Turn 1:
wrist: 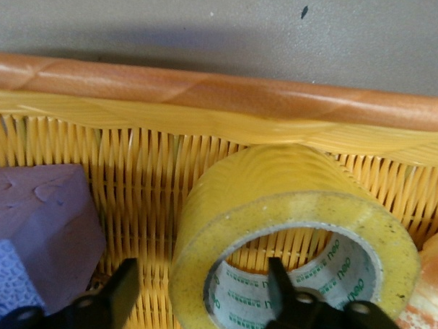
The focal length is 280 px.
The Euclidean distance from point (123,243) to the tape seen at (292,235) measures 10.9 centimeters.
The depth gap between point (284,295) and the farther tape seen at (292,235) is 5.9 centimeters.
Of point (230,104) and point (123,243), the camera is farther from point (123,243).
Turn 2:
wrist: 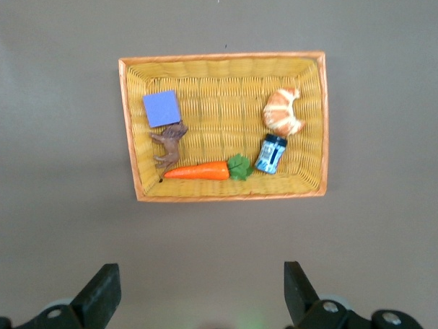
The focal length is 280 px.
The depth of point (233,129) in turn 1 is 11.7 centimeters.
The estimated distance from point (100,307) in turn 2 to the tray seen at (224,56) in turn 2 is 48.0 centimeters.
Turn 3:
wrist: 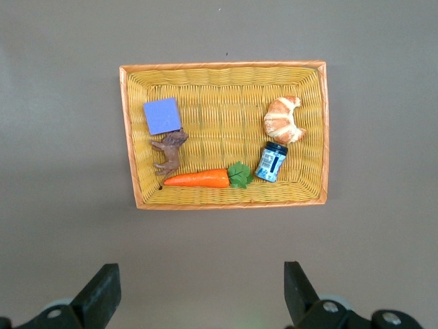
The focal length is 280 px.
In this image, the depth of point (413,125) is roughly 61.0 centimeters.
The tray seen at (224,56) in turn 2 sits 51.9 centimeters from the camera.
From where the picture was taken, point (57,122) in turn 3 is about 59.9 centimeters away.
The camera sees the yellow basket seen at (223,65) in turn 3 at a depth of 51.9 centimeters.
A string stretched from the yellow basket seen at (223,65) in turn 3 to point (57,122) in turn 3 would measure 37.6 centimeters.
